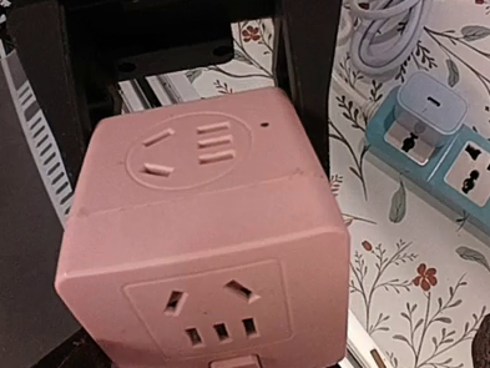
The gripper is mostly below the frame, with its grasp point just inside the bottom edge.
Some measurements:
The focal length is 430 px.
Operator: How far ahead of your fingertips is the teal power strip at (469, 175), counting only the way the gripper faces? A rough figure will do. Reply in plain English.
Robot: The remaining forward travel before the fingers are even with the teal power strip at (469, 175) is 6in.
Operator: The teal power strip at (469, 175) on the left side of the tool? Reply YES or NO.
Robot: NO
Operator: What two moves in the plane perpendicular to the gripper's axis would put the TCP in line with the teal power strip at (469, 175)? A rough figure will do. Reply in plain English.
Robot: The in-plane displacement from the gripper axis to the teal power strip at (469, 175) amounts to 5in right and 2in down.
